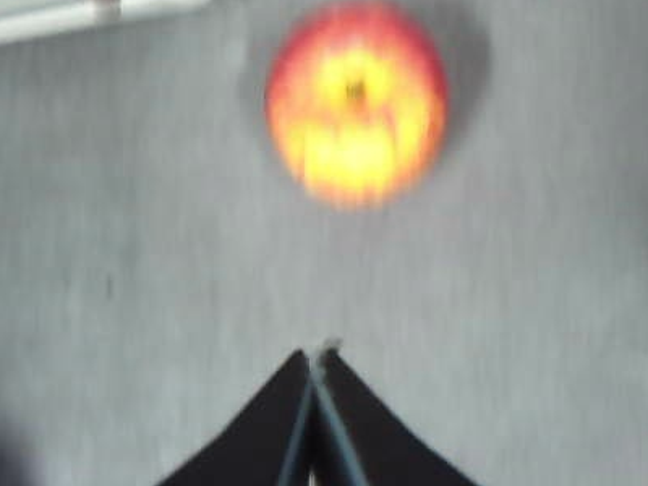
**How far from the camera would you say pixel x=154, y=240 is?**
36.4 cm

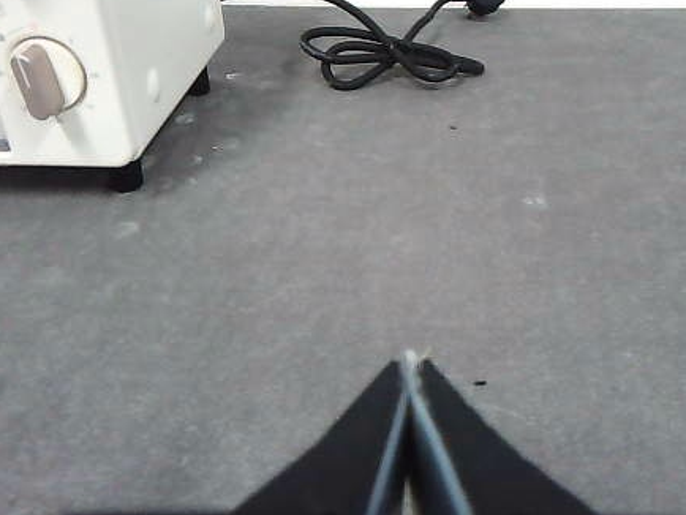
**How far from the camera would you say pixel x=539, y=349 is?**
30.4 cm

